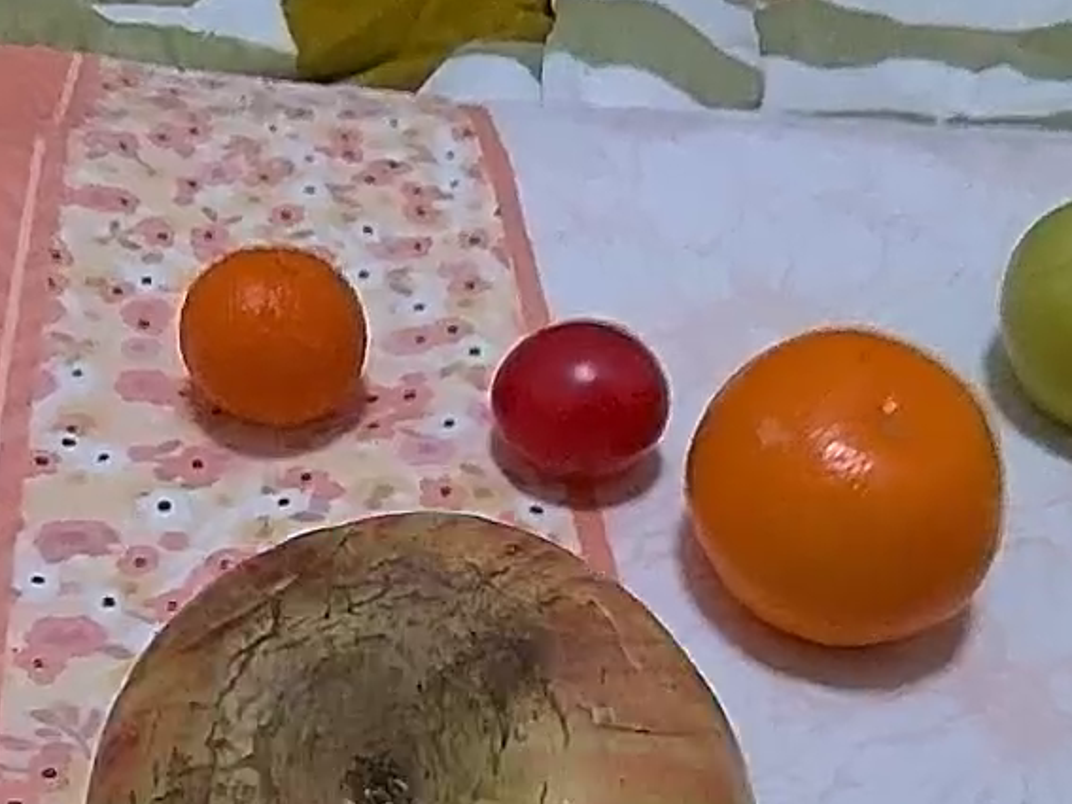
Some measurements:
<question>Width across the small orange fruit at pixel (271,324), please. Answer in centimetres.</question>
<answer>3.6 centimetres</answer>
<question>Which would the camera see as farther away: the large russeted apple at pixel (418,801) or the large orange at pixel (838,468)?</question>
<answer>the large orange</answer>
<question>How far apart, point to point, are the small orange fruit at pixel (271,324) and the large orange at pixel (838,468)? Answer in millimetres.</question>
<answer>107 millimetres</answer>
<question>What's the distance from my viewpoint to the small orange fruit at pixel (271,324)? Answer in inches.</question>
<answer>10.3 inches</answer>
